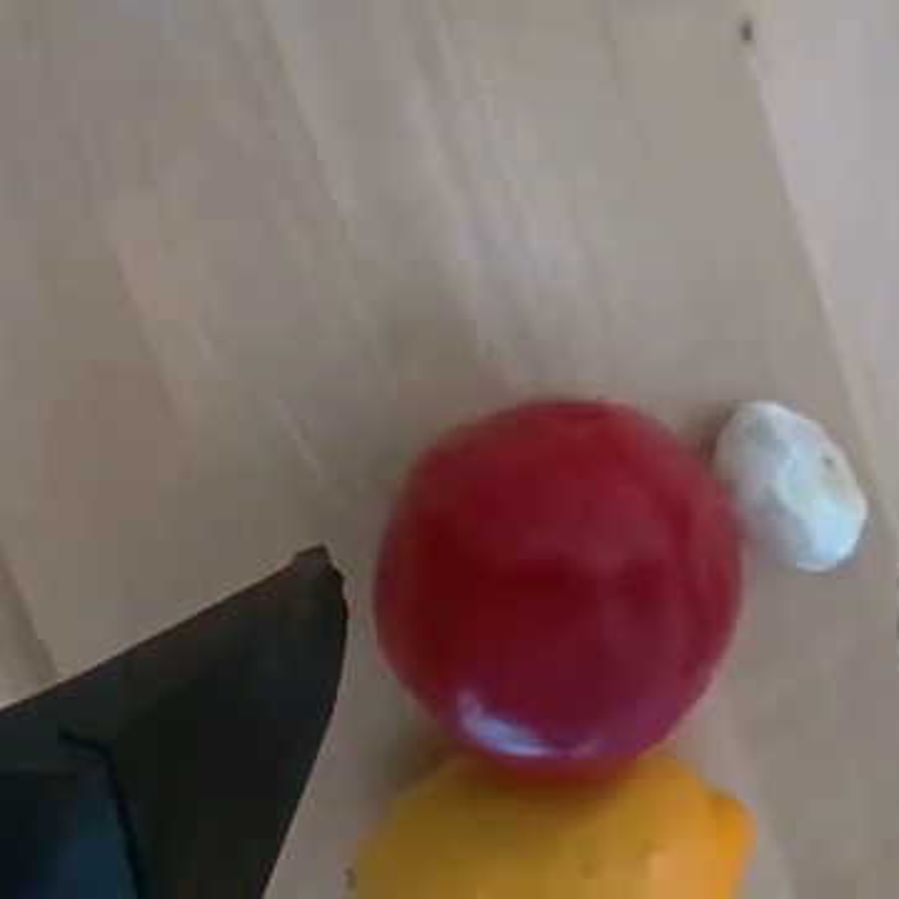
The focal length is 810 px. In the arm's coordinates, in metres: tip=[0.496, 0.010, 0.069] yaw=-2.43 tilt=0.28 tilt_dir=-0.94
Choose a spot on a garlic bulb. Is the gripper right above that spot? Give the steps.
Garlic bulb: pixel (792, 488)
Spot straight below the gripper: (630, 569)
Gap right in the picture ≈ 0.034 m
Gap up in the picture ≈ 0.007 m
Picture right, in the arm's axes = (cos(yaw), sin(yaw)) = (cos(-2.43), sin(-2.43)) = (-0.757, -0.653)
Picture up, in the arm's axes = (-sin(yaw), cos(yaw)) = (0.653, -0.757)
Move = gap right × picture right + gap up × picture up = 0.034 × (-0.757, -0.653) + 0.007 × (0.653, -0.757) = (-0.021, -0.028) m
Target = tip + move = (0.496, 0.010) + (-0.021, -0.028) = (0.475, -0.018) m
Length of the move = √((-0.021)² + (-0.028)²) = 0.035 m
Lined up (within 0.02 m)? 0.035 ≥ 0.02, so no
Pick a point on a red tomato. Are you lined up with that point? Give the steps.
Red tomato: pixel (558, 580)
Spot straight below the gripper: (630, 569)
Gap right in the picture ≈ -0.011 m
Gap up in the picture ≈ -0.002 m
Picture right, in the arm's axes = (cos(yaw), sin(yaw)) = (cos(-2.43), sin(-2.43)) = (-0.757, -0.653)
Picture up, in the arm's axes = (-sin(yaw), cos(yaw)) = (0.653, -0.757)
Move = gap right × picture right + gap up × picture up = -0.011 × (-0.757, -0.653) + (-0.002) × (0.653, -0.757) = (0.007, 0.009) m
Target = tip + move = (0.496, 0.010) + (0.007, 0.009) = (0.503, 0.019) m
Length of the move = √(0.007² + 0.009²) = 0.011 m
Lined up (within 0.02 m)? 0.011 < 0.02, so yes
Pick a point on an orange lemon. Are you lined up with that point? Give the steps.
Orange lemon: pixel (555, 837)
Spot straight below the gripper: (630, 569)
Gap right in the picture ≈ -0.011 m
Gap up in the picture ≈ -0.054 m
Picture right, in the arm's axes = (cos(yaw), sin(yaw)) = (cos(-2.43), sin(-2.43)) = (-0.757, -0.653)
Picture up, in the arm's axes = (-sin(yaw), cos(yaw)) = (0.653, -0.757)
Move = gap right × picture right + gap up × picture up = -0.011 × (-0.757, -0.653) + (-0.054) × (0.653, -0.757) = (-0.027, 0.048) m
Target = tip + move = (0.496, 0.010) + (-0.027, 0.048) = (0.469, 0.058) m
Length of the move = √((-0.027)² + 0.048²) = 0.055 m
Lined up (within 0.02 m)? 0.055 ≥ 0.02, so no
